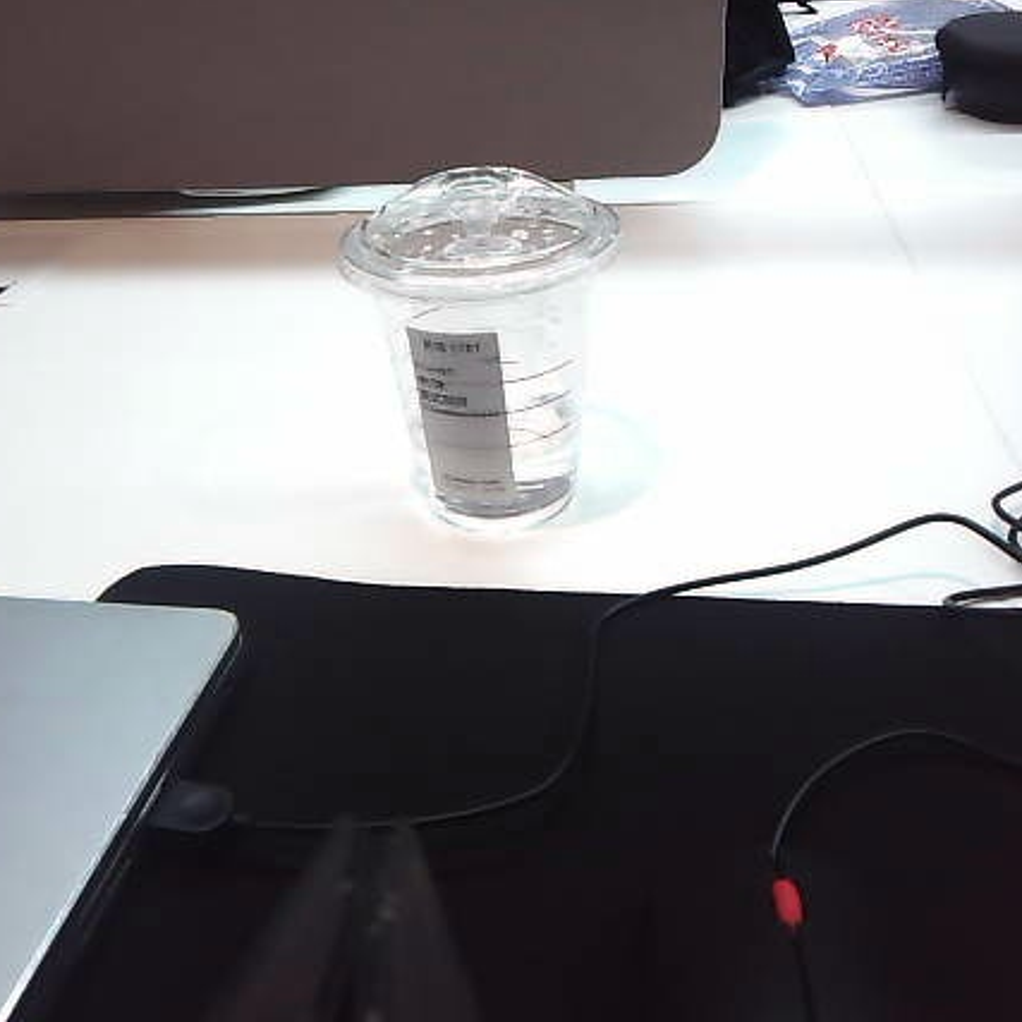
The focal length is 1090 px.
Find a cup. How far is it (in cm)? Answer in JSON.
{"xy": [479, 262], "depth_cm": 34.0}
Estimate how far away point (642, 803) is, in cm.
27.7
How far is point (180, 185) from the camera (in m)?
0.728
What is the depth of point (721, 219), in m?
0.681
